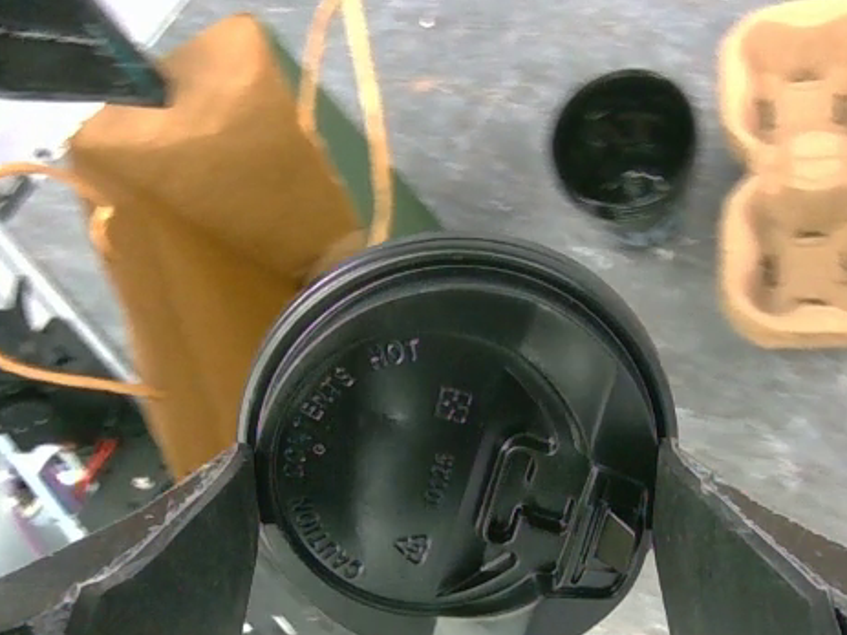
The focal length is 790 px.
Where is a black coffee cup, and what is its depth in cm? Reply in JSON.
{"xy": [622, 136], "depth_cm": 51.5}
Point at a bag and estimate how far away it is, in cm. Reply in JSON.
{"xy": [220, 180], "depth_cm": 41.2}
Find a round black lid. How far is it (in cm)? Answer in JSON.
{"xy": [456, 423], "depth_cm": 14.6}
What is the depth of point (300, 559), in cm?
15.4
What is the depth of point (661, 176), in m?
0.533
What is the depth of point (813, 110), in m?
0.506
